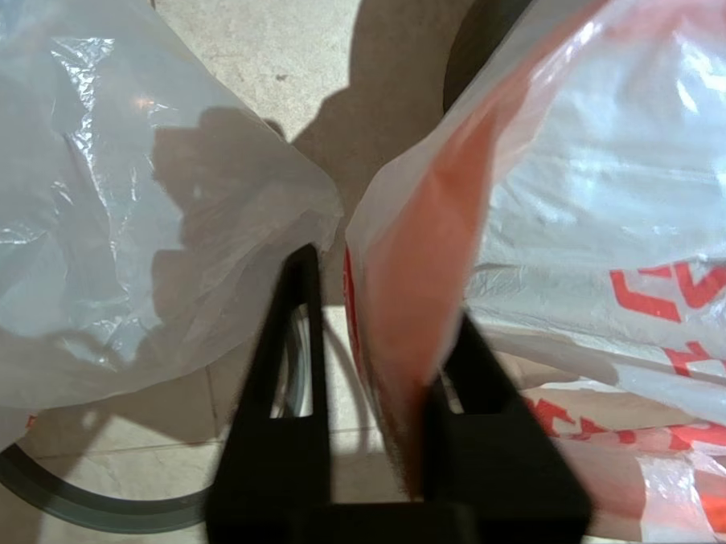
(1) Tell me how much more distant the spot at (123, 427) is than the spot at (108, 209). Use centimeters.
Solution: 11.9
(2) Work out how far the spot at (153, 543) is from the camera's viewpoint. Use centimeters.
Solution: 39.6
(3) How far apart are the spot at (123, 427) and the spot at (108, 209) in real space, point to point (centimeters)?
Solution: 19.8
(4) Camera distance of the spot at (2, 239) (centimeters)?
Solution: 23.8
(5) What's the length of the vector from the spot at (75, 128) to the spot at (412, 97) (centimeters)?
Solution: 21.4
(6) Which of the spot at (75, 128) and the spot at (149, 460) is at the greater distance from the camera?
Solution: spot at (149, 460)
